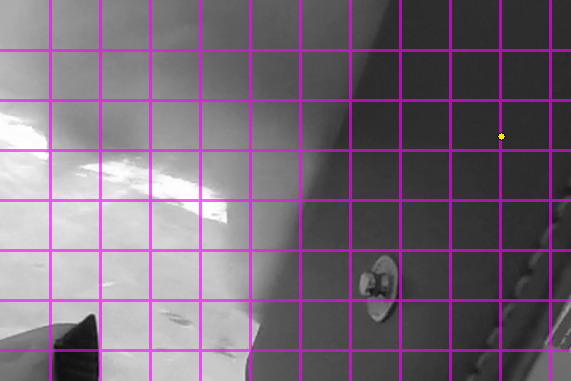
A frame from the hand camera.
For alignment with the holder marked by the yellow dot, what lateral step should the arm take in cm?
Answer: Right: 2.8 cm
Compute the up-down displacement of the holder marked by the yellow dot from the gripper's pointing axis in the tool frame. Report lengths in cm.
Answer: Up: 4.0 cm
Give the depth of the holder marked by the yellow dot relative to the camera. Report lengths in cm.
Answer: Approx. 7.1 cm
